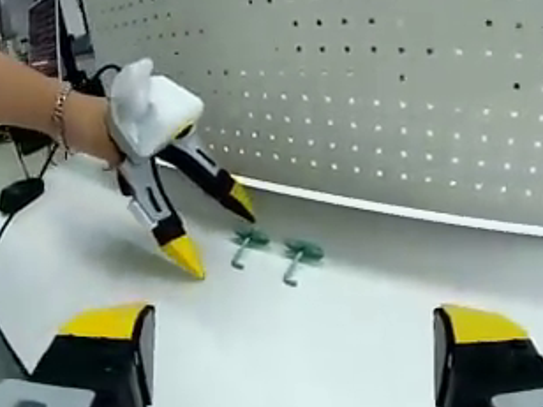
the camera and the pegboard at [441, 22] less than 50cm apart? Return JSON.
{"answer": true}
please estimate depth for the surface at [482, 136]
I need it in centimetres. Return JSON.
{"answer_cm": 29.1}
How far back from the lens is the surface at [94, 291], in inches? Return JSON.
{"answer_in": 14.2}
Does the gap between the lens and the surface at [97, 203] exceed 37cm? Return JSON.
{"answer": true}
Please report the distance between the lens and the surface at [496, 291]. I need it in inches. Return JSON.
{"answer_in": 10.9}
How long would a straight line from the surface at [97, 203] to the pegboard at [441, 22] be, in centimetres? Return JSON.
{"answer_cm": 49.9}
